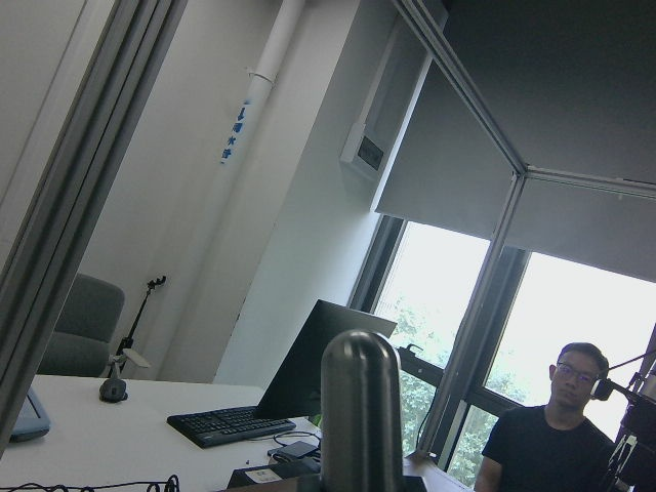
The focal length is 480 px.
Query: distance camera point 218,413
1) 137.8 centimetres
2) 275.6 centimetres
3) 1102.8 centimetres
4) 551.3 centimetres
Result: 1) 137.8 centimetres
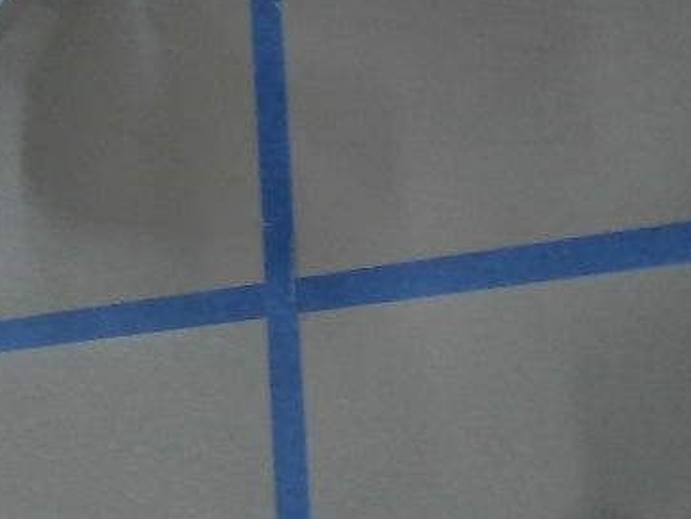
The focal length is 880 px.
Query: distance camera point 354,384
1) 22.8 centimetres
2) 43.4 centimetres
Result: 1) 22.8 centimetres
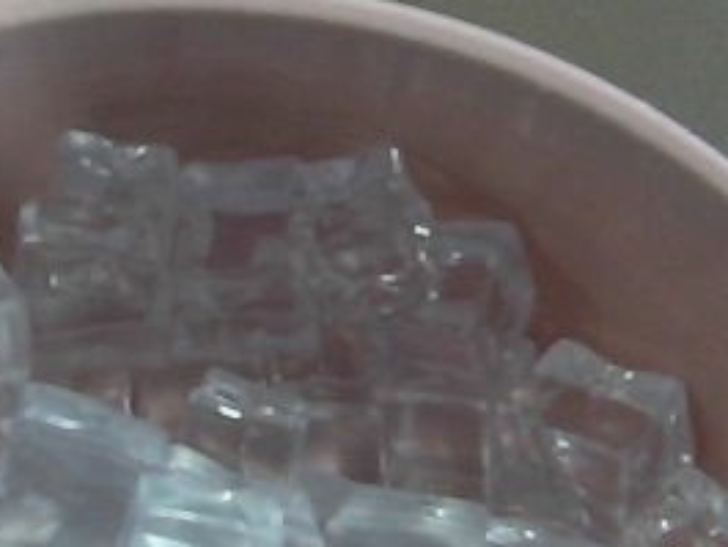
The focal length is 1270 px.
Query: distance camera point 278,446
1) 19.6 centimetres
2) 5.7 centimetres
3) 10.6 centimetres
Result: 1) 19.6 centimetres
